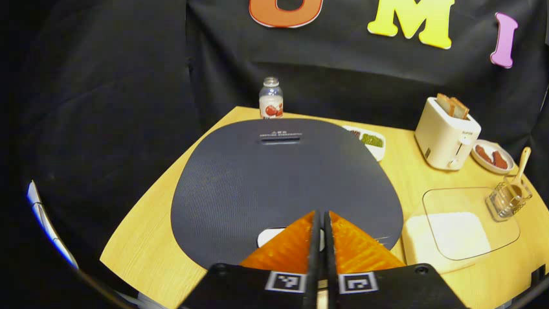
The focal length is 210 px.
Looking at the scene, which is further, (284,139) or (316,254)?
(284,139)

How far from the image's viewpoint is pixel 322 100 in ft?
2.423

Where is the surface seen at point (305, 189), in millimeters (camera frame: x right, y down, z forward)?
(26, 35, 179)

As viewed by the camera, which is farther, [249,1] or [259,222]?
[249,1]

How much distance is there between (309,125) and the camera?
23.8 cm

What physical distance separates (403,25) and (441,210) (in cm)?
68.6

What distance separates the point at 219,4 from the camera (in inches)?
22.01

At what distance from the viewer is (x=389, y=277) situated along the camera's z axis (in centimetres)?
6.1

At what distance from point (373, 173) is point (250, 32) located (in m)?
0.704

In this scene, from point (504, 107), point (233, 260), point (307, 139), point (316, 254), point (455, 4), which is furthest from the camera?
point (504, 107)

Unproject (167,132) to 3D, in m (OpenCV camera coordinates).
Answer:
(-0.450, -0.084, 0.767)

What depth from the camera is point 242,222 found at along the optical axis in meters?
0.164

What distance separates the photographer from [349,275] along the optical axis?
0.069 metres

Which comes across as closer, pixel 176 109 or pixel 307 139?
pixel 307 139

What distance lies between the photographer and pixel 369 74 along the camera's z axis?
2.061 ft

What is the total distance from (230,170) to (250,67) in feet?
2.082

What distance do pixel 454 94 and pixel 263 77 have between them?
2.559 feet

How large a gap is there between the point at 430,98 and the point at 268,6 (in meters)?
0.662

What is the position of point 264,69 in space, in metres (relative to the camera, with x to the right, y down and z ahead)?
(-0.051, -0.349, 0.706)

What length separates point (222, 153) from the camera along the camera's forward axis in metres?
0.219

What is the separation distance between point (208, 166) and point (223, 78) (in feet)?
2.241

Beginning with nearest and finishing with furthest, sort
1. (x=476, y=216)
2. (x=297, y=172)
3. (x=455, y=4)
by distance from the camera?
(x=297, y=172) < (x=476, y=216) < (x=455, y=4)

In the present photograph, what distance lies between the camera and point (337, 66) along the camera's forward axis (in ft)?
2.103
